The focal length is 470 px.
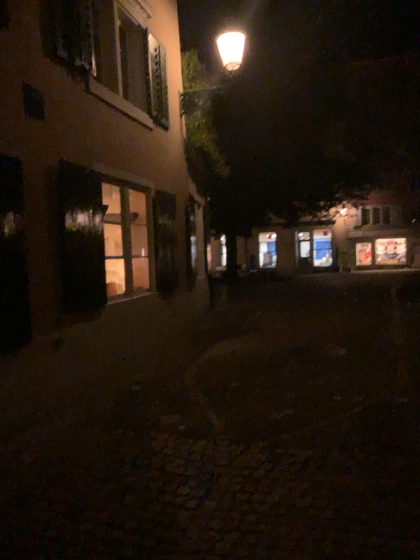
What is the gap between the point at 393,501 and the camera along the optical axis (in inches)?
100

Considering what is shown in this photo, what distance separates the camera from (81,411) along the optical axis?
4117 millimetres

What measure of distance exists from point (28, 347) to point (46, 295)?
489 mm

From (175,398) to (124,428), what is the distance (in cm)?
79

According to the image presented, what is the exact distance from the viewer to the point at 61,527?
2.52 meters

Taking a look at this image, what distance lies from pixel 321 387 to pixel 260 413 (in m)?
0.89

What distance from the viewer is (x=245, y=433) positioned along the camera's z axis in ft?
11.8

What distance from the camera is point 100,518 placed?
258cm

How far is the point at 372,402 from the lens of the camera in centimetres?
408

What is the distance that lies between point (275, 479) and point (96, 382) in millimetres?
2411

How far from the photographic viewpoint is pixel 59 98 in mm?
4574

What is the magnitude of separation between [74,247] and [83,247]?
15cm

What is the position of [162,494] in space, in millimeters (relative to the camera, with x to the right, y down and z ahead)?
(-281, 1312, 2791)

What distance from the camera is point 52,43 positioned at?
451 centimetres

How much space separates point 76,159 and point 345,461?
3758 mm

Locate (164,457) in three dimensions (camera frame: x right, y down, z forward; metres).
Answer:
(-0.31, 1.26, 3.23)

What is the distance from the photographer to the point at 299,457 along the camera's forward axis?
3139 millimetres

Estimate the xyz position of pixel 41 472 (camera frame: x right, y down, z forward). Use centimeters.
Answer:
(-110, 131, 309)
